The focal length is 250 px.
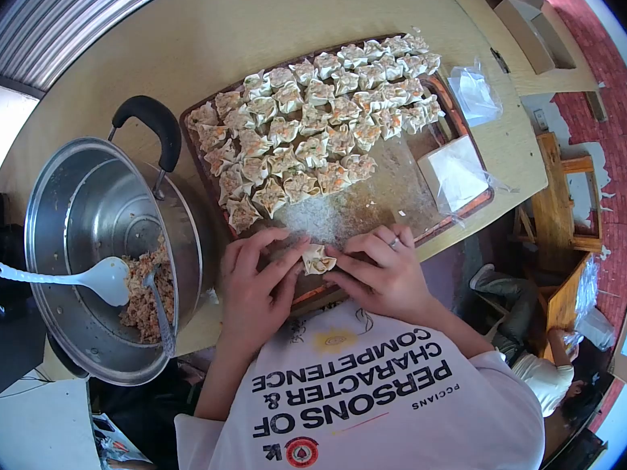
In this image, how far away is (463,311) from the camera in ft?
4.91

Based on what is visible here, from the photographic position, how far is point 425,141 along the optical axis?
0.29 meters

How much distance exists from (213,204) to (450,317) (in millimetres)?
347

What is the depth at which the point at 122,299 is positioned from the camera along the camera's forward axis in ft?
0.88

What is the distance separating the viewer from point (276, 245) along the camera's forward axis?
293 millimetres

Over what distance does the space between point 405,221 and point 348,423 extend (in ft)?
0.79

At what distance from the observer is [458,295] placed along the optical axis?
4.858 ft

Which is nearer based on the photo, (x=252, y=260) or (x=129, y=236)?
(x=252, y=260)

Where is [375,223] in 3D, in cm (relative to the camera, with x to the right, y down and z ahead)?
(7.6, -1.5, 29.9)

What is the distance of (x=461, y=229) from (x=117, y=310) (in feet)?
1.78

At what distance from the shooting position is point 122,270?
27.7 centimetres

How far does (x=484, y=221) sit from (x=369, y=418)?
33.0cm

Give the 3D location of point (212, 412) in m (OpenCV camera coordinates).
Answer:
(-0.142, 0.252, 0.261)

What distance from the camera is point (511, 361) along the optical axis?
79.7 cm

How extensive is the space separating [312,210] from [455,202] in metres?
0.18

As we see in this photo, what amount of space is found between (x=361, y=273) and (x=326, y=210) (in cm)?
8.7

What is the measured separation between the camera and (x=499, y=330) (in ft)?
3.23

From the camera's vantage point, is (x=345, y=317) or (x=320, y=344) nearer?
(x=320, y=344)

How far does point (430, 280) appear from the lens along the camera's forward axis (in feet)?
4.67

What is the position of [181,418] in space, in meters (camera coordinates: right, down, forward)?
(-0.195, 0.273, 0.251)
